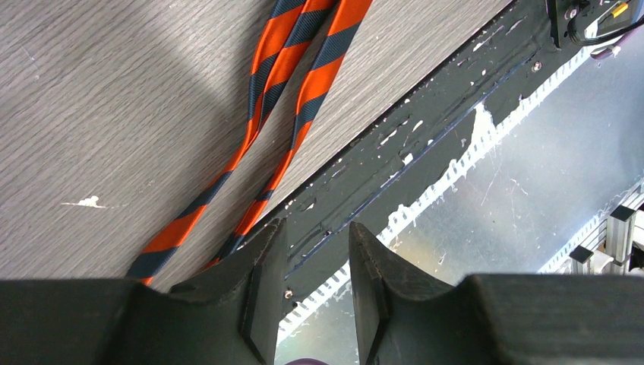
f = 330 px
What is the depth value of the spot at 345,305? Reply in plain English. Measured from the camera, the spot at 345,305 is 0.371 m away.
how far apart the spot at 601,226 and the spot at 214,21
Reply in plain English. In the real scene, the spot at 601,226 and the spot at 214,21 are separated by 0.752 m, point to point.
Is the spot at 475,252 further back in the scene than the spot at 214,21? yes
